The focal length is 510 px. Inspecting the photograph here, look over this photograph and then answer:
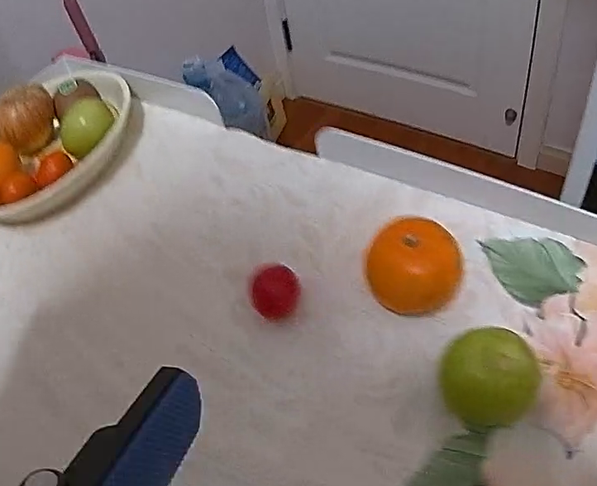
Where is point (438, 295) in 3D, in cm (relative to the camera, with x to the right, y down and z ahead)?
(7.8, 3.0, 27.6)

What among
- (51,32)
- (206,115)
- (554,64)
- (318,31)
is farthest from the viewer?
(318,31)

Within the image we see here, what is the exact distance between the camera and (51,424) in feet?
0.970

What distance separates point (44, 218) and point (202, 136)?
0.164m

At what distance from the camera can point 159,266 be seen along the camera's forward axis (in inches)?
14.14

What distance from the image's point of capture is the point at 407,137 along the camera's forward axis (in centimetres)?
148.1

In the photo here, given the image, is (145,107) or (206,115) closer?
(206,115)

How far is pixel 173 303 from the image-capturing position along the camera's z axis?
33.8 cm

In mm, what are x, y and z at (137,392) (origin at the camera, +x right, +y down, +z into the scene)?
(-104, 92, 301)

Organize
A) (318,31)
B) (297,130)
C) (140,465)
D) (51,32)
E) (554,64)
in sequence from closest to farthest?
(140,465) → (51,32) → (554,64) → (318,31) → (297,130)

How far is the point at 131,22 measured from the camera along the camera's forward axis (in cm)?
109.4

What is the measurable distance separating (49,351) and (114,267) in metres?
0.081

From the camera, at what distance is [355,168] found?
0.372 metres

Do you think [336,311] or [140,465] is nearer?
[140,465]

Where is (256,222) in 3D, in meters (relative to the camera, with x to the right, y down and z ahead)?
(-0.030, -0.015, 0.367)

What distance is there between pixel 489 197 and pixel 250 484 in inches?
9.02

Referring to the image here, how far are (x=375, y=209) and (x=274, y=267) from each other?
0.089 metres

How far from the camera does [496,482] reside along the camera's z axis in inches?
8.86

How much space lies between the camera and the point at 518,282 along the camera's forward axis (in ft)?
0.969

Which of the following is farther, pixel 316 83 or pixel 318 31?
pixel 316 83

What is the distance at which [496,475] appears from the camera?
0.227 meters

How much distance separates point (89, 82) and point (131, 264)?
24.3 cm

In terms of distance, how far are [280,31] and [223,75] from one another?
1.619 feet
